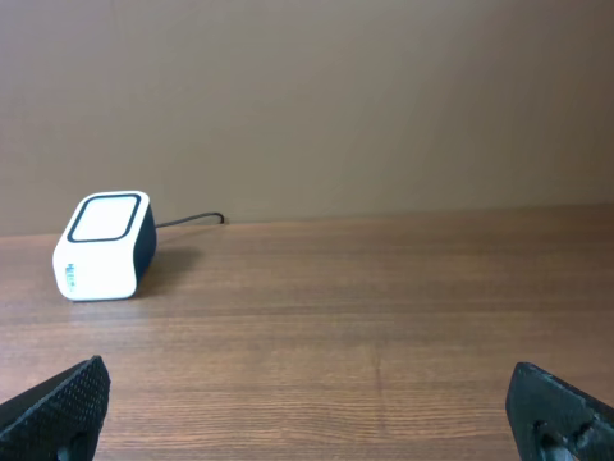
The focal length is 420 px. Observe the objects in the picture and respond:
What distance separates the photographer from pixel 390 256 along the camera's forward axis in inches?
20.66

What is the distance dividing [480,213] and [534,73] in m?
0.204

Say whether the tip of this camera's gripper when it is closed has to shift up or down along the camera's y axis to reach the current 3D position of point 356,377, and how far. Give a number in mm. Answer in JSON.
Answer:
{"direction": "down", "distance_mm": 88}

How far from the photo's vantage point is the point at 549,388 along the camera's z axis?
8.0cm

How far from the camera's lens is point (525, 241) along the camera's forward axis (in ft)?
1.777

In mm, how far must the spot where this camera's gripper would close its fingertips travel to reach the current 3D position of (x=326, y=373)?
270

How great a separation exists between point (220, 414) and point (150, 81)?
439 mm

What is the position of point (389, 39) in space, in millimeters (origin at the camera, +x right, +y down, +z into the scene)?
(107, -248, 535)

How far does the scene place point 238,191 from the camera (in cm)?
62.6

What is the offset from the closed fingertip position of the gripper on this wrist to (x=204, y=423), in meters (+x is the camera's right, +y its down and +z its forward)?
(-0.077, 0.110, 0.217)

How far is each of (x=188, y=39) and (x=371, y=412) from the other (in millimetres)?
486

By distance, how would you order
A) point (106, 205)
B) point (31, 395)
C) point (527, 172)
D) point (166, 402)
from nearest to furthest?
1. point (31, 395)
2. point (166, 402)
3. point (106, 205)
4. point (527, 172)

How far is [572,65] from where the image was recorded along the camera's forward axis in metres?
0.551

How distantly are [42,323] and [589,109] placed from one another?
0.740 m

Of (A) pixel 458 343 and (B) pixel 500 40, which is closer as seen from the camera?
(A) pixel 458 343

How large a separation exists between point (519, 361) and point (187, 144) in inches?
19.20

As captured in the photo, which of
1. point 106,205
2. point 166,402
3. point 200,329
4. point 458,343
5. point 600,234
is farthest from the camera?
point 600,234

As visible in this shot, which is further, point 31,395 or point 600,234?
point 600,234

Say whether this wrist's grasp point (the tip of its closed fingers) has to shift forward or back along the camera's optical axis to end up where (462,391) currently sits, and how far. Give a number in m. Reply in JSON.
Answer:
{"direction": "forward", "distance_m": 0.231}

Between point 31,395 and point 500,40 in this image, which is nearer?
point 31,395

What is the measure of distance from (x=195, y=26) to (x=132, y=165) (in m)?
0.216

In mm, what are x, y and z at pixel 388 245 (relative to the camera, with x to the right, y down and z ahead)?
(109, 20, 554)

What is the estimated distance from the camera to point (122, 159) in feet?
1.977

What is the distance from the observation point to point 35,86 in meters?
0.556

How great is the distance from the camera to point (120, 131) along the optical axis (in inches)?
23.01

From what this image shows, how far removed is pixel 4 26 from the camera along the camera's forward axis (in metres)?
0.523

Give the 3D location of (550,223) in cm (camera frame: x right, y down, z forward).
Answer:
(34.6, -1.0, 58.5)
